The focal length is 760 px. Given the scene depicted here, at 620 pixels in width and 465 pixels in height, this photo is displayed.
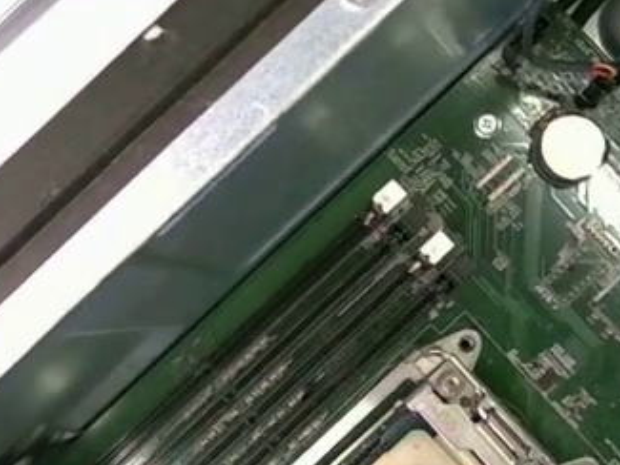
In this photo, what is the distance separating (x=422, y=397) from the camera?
22.8 cm

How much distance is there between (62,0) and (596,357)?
219 millimetres

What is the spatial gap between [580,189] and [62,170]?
18.5 centimetres

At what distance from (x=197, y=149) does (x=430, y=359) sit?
0.156m

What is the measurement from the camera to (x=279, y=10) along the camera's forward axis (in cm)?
9.4

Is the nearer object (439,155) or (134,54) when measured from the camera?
(134,54)

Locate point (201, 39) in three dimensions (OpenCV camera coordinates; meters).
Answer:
(-0.013, -0.023, 0.093)

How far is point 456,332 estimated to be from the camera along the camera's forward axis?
0.772 ft

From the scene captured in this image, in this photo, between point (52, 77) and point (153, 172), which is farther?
point (52, 77)

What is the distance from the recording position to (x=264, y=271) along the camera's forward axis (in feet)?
0.789

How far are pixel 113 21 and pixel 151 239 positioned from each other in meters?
0.203

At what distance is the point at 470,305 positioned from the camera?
23.6 cm

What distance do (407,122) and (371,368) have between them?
0.255 feet

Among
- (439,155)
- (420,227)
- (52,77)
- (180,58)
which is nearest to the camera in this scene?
(180,58)

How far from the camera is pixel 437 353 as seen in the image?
232 mm

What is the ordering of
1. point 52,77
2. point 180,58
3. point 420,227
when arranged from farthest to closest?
point 52,77
point 420,227
point 180,58

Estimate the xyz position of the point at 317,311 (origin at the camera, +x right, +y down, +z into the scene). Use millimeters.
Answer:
(3, 25, 236)

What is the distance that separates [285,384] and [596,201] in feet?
0.375

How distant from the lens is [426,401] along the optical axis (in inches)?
8.97

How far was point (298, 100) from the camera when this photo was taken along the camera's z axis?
94 mm

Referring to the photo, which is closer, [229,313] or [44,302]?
[44,302]

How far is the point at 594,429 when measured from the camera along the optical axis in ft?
0.754

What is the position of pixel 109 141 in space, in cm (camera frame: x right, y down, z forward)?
(-2.4, -1.1, 9.3)
